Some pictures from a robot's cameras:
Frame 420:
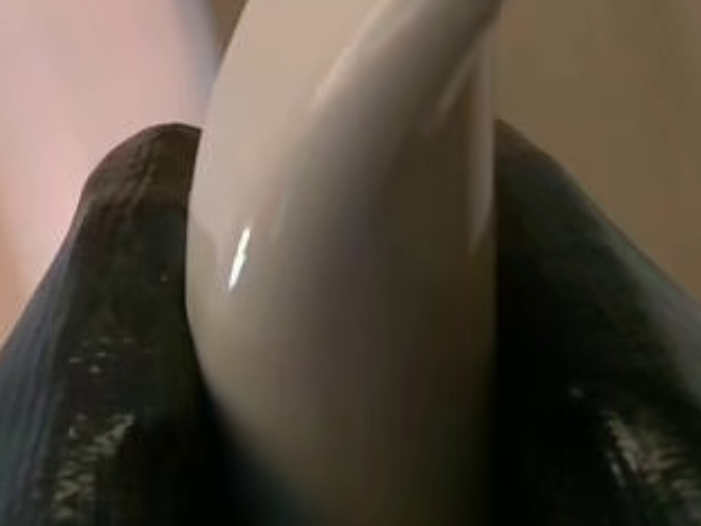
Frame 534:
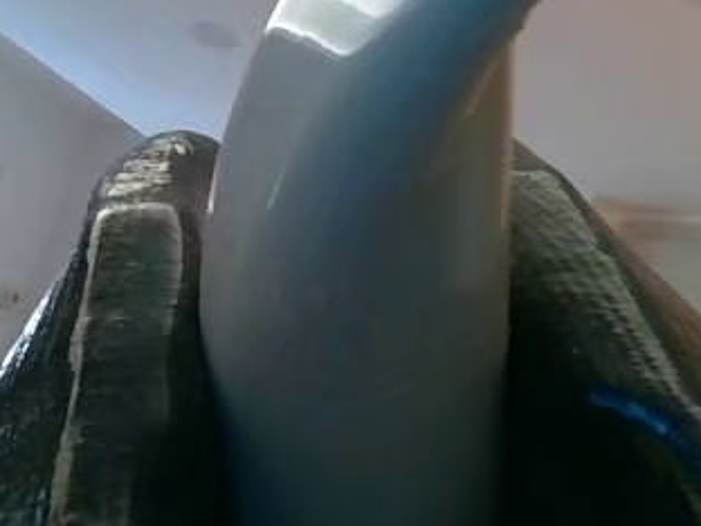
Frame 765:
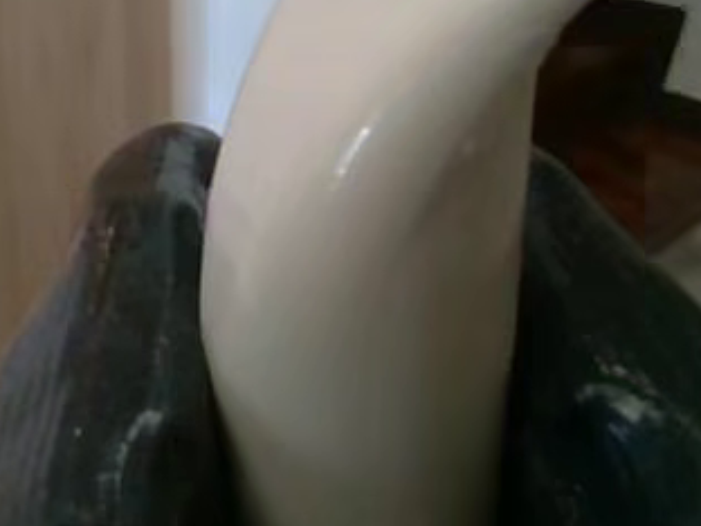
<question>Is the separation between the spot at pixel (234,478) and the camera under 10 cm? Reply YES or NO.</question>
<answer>YES.</answer>
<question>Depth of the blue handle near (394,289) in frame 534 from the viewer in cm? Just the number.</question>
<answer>5.8</answer>
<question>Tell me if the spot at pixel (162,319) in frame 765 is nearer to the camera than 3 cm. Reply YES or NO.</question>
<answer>NO.</answer>
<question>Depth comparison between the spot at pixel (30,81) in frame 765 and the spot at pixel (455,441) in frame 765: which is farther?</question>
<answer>spot at pixel (30,81) in frame 765</answer>
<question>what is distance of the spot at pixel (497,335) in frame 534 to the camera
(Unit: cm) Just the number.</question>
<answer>6.3</answer>
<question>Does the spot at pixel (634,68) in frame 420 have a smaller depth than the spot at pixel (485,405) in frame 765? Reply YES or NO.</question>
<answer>NO.</answer>
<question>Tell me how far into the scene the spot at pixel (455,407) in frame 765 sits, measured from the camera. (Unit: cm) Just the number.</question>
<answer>6.2</answer>
